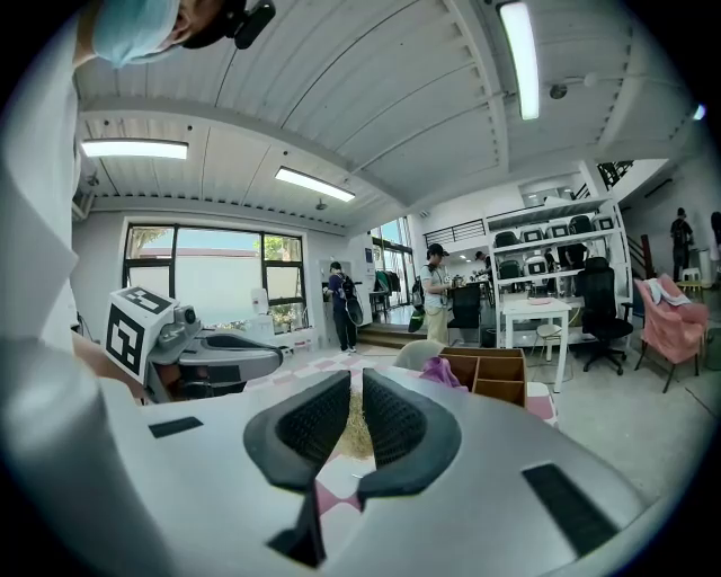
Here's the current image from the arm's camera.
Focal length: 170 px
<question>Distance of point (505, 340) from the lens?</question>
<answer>180.5 cm</answer>
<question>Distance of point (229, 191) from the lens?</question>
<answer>212.8 cm</answer>
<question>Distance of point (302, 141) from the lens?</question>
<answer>153.5 cm</answer>
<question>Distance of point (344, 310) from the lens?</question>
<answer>301.1 cm</answer>
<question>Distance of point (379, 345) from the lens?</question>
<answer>312.7 cm</answer>
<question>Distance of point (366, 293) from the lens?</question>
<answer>410.6 cm</answer>
